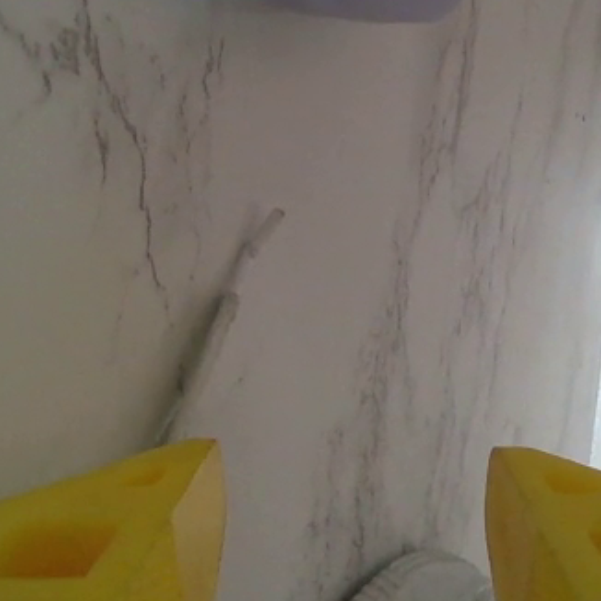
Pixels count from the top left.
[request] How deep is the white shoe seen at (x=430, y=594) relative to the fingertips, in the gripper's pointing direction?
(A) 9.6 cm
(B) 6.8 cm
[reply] (B)
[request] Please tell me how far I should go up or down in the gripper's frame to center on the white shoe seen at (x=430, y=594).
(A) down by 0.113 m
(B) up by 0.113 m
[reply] (A)
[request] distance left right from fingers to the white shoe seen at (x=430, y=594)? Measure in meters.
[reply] Right by 0.020 m
